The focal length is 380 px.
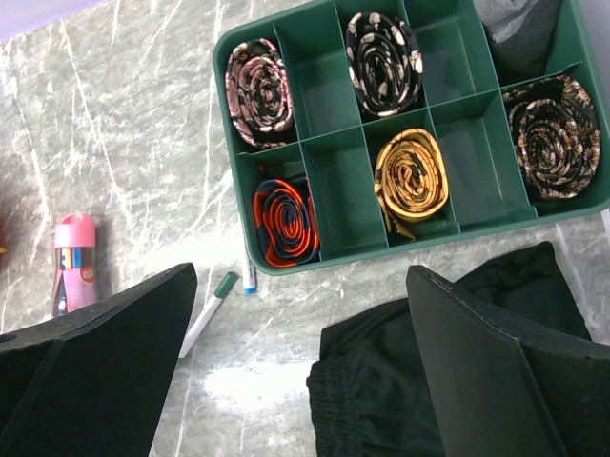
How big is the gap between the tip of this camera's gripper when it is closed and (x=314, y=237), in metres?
0.198

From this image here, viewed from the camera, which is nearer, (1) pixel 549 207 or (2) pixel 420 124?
(1) pixel 549 207

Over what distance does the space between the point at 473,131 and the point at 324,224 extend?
17.9 cm

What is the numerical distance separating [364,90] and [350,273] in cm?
18.5

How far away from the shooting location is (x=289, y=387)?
41.2 centimetres

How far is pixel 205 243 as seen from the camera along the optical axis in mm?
441

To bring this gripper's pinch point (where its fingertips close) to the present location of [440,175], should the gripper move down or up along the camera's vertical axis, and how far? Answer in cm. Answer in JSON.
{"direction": "up", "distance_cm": 6.2}

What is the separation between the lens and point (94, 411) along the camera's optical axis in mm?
84

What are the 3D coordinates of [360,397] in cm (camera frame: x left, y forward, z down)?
(-4.6, 35.5, 16.3)

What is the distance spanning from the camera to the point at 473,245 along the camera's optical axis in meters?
0.376

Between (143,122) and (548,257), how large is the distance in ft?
1.543

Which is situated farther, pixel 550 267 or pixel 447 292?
pixel 550 267

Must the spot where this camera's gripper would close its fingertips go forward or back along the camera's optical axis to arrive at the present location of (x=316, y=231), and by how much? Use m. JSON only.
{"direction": "forward", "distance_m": 0.185}

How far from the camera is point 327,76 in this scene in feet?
1.366

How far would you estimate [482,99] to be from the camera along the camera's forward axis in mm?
330

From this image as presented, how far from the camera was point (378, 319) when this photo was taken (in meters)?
0.382

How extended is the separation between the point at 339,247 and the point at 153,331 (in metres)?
0.292

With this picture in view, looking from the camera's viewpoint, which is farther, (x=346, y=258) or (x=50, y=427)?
(x=346, y=258)

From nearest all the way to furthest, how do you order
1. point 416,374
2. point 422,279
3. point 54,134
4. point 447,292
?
point 447,292
point 422,279
point 416,374
point 54,134

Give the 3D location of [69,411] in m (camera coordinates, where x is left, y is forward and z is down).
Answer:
(0.050, 0.075, 0.038)

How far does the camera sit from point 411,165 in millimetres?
349

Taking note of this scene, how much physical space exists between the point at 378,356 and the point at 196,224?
253 millimetres

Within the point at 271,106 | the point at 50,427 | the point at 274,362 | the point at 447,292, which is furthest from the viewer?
the point at 274,362

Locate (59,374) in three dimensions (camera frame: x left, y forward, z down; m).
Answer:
(0.049, 0.072, 0.029)

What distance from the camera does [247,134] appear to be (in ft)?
1.144

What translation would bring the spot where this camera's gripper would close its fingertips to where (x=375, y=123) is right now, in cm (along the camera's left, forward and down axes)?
(-6.2, 18.9, -11.2)

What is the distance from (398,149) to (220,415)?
352 mm
